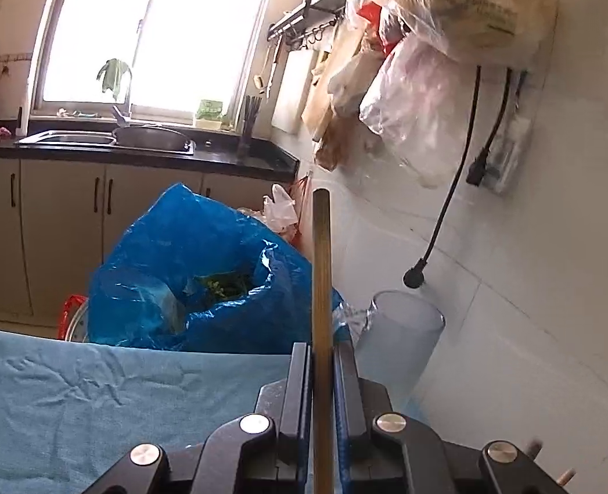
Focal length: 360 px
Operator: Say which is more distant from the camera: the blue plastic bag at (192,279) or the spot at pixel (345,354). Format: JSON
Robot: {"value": "blue plastic bag at (192,279)"}
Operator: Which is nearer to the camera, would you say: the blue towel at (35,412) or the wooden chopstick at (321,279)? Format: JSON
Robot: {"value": "wooden chopstick"}
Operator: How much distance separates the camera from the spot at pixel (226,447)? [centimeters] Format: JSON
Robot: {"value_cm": 6.9}
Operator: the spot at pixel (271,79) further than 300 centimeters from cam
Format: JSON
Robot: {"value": false}
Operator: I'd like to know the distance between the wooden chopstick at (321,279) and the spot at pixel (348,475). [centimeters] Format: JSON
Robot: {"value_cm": 7.8}
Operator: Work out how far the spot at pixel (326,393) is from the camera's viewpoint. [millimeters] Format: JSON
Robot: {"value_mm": 107}
